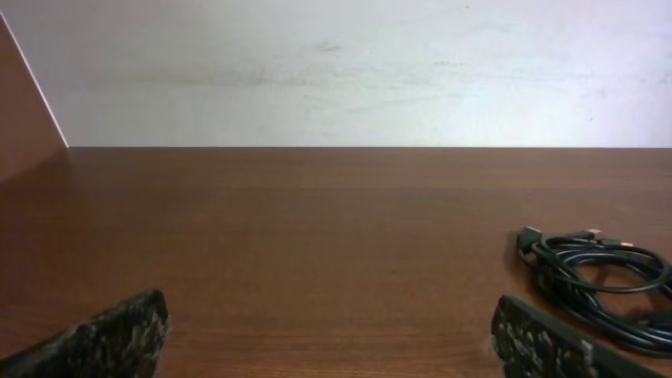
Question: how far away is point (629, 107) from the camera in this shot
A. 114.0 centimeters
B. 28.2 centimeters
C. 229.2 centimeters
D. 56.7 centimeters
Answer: D. 56.7 centimeters

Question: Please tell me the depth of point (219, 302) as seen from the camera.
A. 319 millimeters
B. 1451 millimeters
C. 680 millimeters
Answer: A. 319 millimeters

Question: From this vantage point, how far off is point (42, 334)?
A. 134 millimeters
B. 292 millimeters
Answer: B. 292 millimeters

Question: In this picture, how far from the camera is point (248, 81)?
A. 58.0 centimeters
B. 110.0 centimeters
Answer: A. 58.0 centimeters

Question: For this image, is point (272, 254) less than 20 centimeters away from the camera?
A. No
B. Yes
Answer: A. No

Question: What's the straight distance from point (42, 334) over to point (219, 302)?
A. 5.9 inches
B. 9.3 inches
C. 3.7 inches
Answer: A. 5.9 inches

